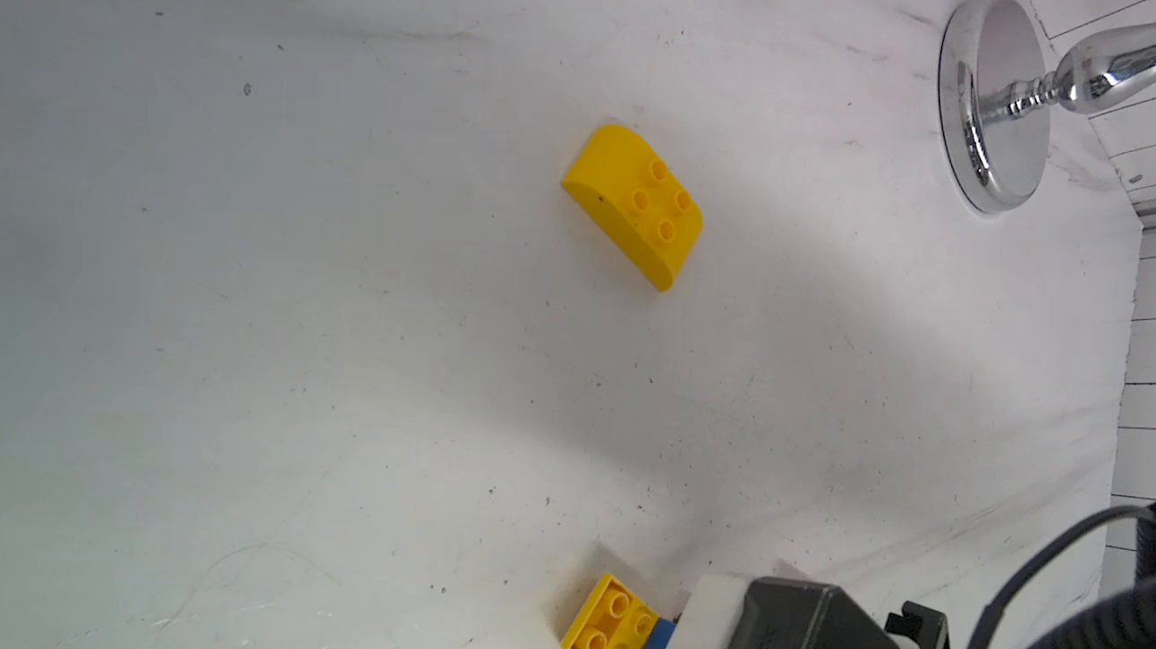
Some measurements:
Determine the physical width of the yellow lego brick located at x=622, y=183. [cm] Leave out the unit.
3.7
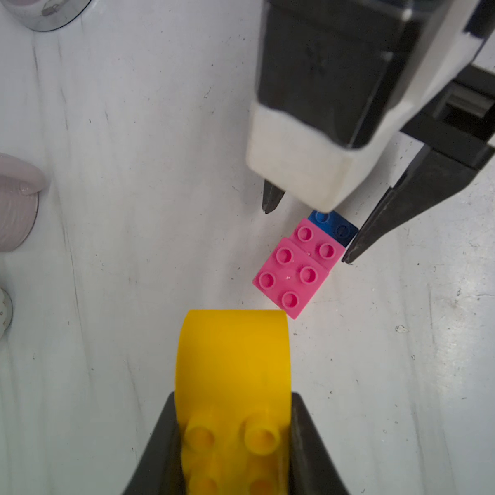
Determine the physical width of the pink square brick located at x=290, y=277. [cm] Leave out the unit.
3.2
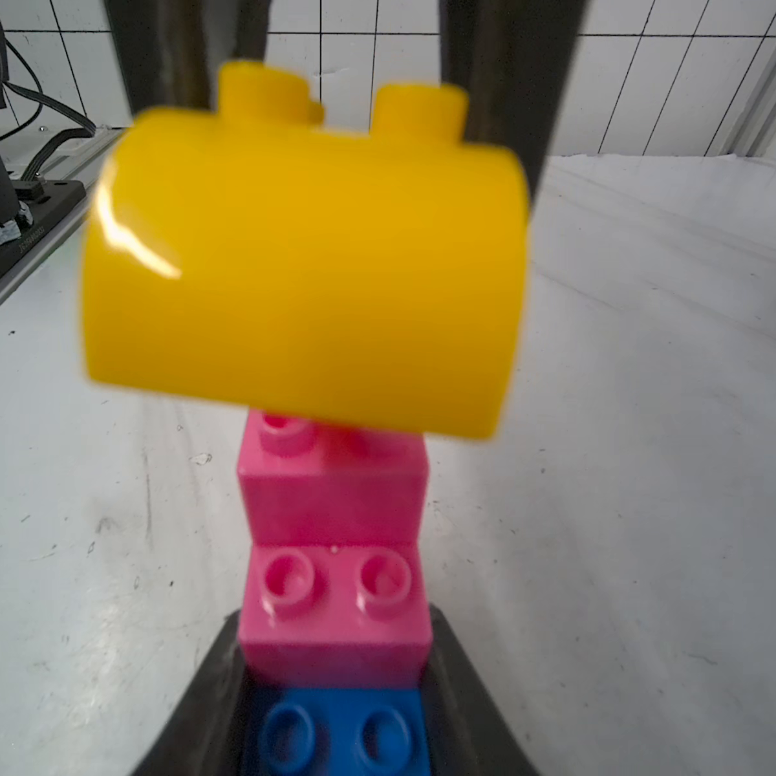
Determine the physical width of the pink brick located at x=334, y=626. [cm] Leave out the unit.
2.9
